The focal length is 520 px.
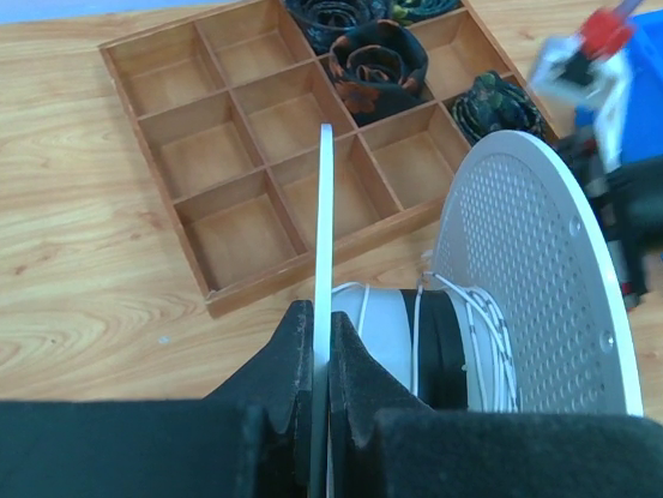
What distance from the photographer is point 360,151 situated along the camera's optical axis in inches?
17.71

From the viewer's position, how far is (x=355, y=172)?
47.4 cm

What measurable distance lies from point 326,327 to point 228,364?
1.052 ft

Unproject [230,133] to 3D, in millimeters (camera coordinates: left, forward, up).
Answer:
(95, 485, 108)

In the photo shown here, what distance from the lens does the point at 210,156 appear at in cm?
47.4

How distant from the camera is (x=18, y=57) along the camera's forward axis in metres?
0.50

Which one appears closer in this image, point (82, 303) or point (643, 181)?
point (643, 181)

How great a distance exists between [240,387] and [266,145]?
1.372 feet

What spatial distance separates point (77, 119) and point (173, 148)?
97 millimetres

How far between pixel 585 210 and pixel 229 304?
321mm

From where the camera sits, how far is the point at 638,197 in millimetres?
279

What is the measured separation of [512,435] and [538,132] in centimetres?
47.4

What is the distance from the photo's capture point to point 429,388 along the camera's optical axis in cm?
15.9

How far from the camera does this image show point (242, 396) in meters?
0.08

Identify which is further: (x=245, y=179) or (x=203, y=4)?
(x=203, y=4)

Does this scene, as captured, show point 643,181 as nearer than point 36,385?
Yes

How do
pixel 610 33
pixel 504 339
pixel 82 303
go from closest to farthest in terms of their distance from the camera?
1. pixel 504 339
2. pixel 610 33
3. pixel 82 303

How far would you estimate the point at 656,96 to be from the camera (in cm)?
43.5

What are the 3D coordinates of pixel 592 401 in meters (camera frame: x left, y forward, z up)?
(-0.059, 0.116, -0.034)

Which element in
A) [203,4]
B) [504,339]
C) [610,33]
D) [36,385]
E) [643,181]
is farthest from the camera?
[203,4]

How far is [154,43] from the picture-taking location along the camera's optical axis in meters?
0.48

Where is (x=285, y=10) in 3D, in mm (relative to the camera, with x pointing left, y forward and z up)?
(42, 472, 218)

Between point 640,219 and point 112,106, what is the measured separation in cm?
44.6
